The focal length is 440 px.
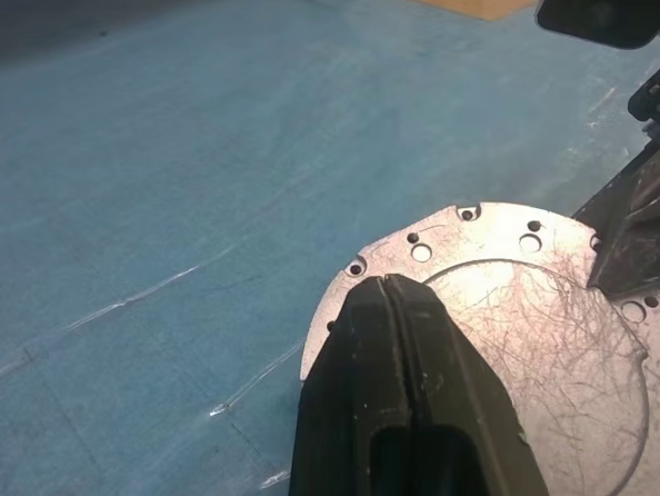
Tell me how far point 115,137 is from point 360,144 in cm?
13.5

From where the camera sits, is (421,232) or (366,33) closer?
(421,232)

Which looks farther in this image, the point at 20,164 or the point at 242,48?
the point at 242,48

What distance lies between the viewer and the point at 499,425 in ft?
0.198

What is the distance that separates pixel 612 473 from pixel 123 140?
25.1cm

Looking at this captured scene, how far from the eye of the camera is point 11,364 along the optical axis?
15.0 centimetres

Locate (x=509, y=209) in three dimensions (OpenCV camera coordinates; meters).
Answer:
(0.048, -0.010, 0.117)

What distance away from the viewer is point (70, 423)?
0.136 metres

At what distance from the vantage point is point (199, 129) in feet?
0.802

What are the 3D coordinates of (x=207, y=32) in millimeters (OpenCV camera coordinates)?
(-93, -164, 333)

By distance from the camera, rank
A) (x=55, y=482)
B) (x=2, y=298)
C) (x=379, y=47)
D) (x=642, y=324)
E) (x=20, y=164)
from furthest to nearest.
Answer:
(x=379, y=47) > (x=20, y=164) > (x=2, y=298) > (x=55, y=482) > (x=642, y=324)

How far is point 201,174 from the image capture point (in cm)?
21.8

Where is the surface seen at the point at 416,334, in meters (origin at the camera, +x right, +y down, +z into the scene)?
(0.014, 0.014, 0.071)

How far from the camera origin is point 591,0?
0.137 meters

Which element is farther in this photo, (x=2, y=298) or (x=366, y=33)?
(x=366, y=33)

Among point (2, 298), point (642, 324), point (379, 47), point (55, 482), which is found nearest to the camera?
point (642, 324)

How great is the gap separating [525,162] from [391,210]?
0.262 feet

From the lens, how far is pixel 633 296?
0.106m

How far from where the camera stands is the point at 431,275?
0.371 feet

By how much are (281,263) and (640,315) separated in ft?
0.397

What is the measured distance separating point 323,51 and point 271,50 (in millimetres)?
37

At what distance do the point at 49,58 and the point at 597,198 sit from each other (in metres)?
0.352

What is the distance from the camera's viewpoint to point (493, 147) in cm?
23.1
